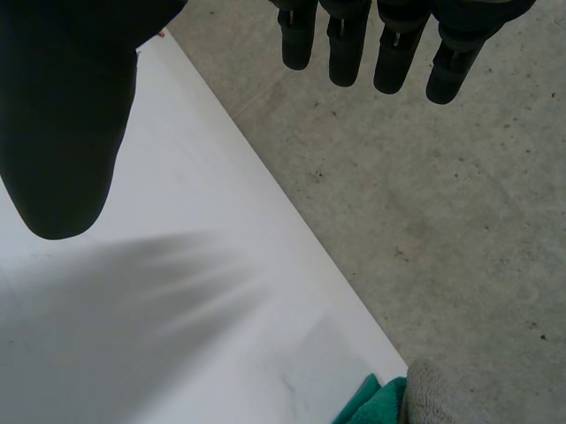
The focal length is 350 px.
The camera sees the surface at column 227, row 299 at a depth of 28.8 cm.
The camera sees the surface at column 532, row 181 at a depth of 55.1 cm.
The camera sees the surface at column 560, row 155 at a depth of 53.8 cm.
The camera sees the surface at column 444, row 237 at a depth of 59.6 cm.
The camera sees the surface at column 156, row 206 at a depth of 28.9 cm.
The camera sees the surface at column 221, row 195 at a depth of 41.3 cm.
